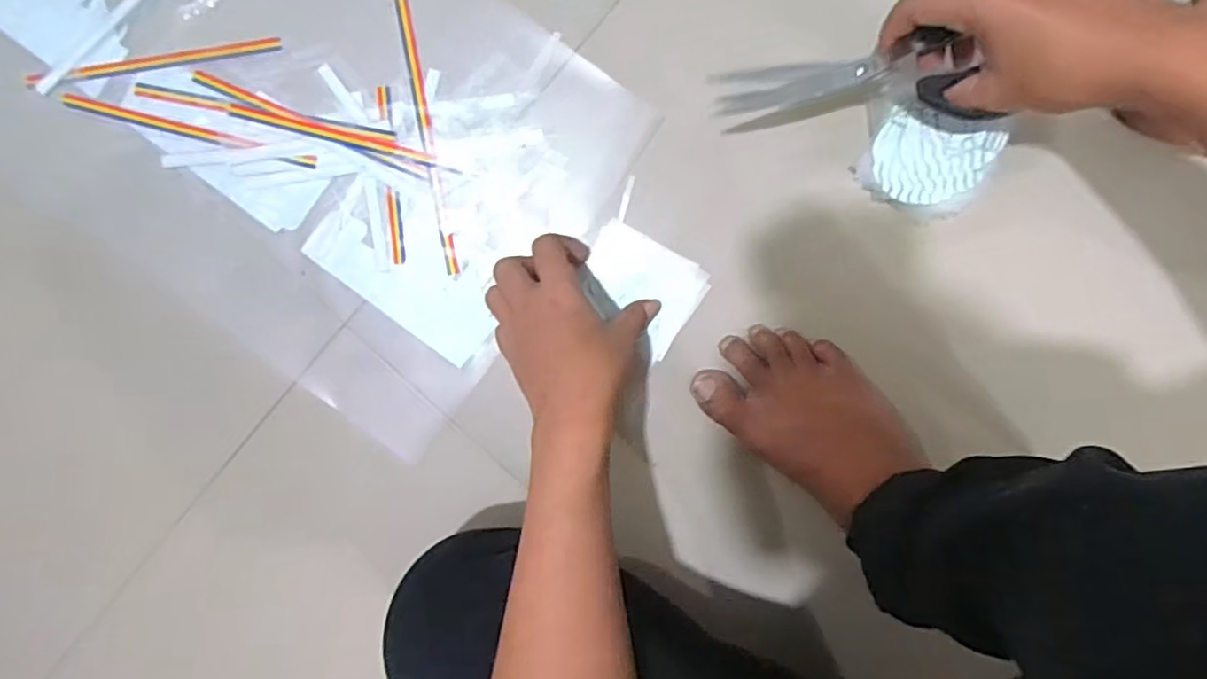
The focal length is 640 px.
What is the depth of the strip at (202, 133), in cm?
53.4
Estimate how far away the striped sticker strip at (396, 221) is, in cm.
52.8
